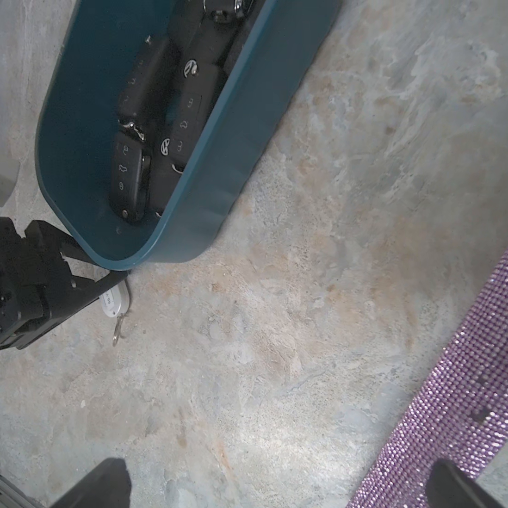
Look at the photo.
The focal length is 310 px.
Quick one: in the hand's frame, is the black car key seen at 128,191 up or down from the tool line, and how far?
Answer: Up by 4.0cm.
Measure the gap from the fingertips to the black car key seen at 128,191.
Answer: Around 24.8cm.
